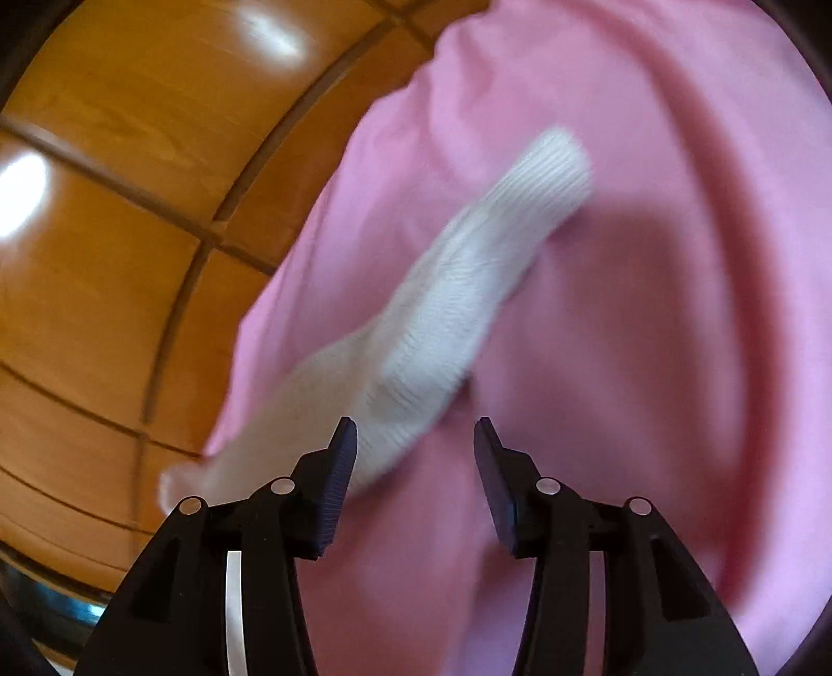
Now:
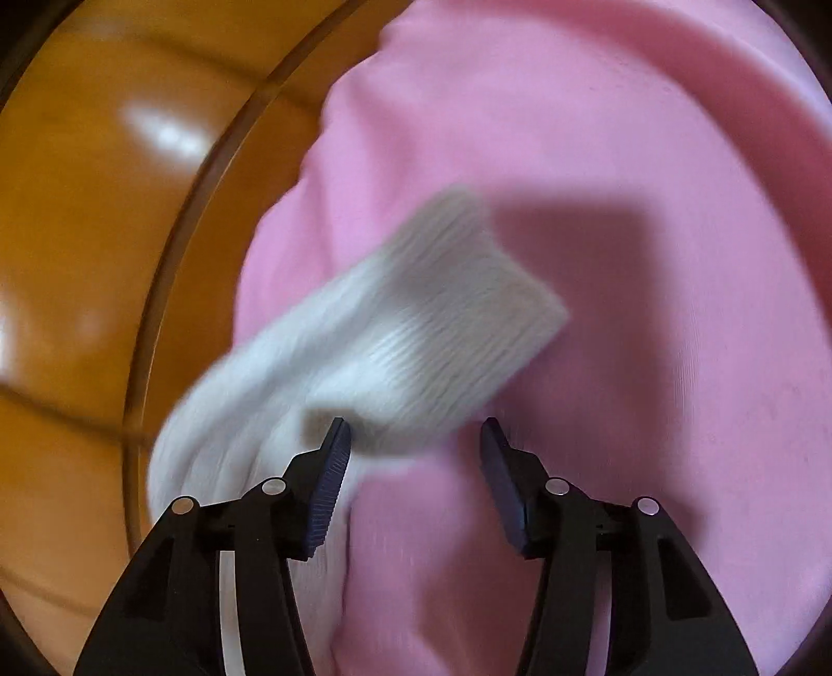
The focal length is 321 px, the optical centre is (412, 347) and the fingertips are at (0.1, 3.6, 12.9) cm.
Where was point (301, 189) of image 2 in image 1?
[410, 89]
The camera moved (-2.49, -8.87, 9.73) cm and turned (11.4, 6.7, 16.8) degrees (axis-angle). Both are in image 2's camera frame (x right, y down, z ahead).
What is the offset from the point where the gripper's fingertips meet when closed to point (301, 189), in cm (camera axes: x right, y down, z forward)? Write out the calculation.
In image 1: (410, 89)
Lens distortion: too large to triangulate
Depth ~ 21.6 cm
Right of the camera ~ -8.6 cm
Down from the camera ~ -12.3 cm
Offset = (right, down, depth) - fingertips = (-8.6, -12.3, 21.6) - (0.1, 3.6, 12.9) = (-8.7, -15.9, 8.7) cm
Between the fingers? no
